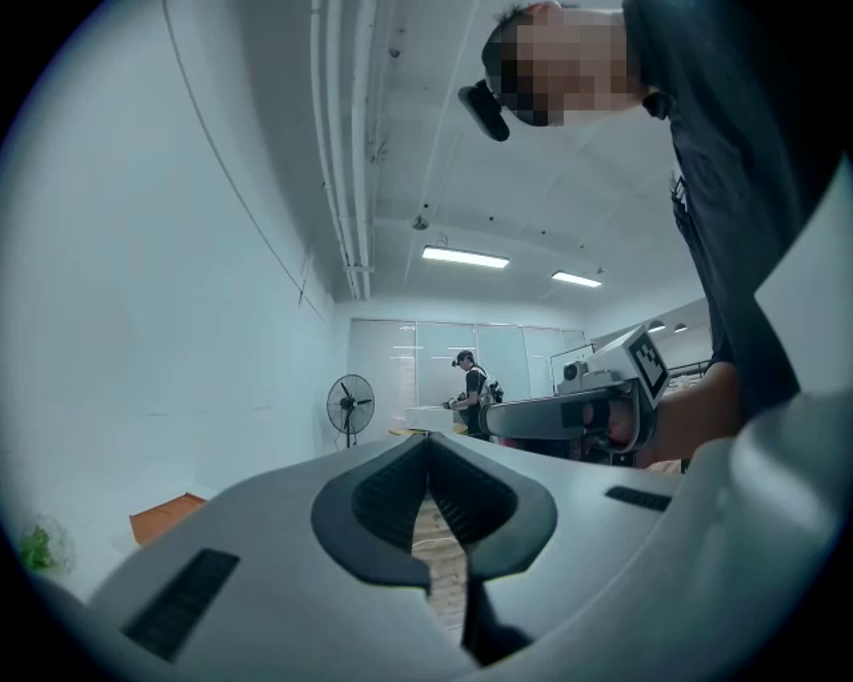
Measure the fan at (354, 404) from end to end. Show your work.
Actual size ≈ 68.7 cm
Endpoints: (331, 421), (373, 392)
Size in pixels = √((373 − 331)² + (421 − 392)²) = 51 px
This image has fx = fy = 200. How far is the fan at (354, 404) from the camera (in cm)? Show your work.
Depth = focal length × actual size / size in pixels = 200 × 68.7 / 51 = 269.4 cm
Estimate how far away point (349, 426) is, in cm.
247.7
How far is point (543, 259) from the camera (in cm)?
338.6
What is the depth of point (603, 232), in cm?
276.6
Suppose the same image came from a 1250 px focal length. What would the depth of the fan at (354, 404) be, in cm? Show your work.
Depth = focal length × actual size / size in pixels = 1250 × 68.7 / 51 = 1683.8 cm
